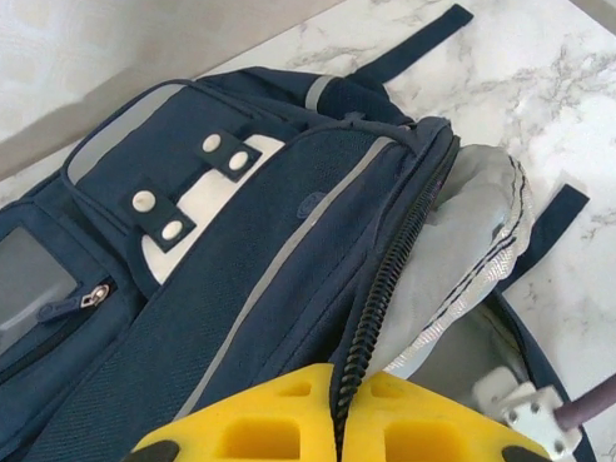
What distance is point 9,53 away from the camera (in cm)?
36.0

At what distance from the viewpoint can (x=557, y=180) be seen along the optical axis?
1.365ft

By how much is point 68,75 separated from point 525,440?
43.1 cm

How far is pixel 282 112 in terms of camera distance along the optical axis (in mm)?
380

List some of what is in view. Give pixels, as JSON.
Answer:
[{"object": "large navy blue fabric backpack", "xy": [249, 254]}]

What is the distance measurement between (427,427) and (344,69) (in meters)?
0.452

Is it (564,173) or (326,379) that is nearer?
(326,379)

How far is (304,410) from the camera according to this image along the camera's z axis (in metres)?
0.072

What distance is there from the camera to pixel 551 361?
0.350 metres

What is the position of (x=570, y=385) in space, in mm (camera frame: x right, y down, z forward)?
(191, 112, 342)

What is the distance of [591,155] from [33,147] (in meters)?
0.492

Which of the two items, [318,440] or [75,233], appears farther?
[75,233]

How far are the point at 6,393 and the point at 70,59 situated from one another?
24.9cm

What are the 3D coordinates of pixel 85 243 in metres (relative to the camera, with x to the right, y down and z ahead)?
(-0.149, 0.009, 0.337)

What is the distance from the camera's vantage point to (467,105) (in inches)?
17.93

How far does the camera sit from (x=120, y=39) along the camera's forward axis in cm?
40.3

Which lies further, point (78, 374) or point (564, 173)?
point (564, 173)

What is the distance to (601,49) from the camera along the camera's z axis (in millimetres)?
479
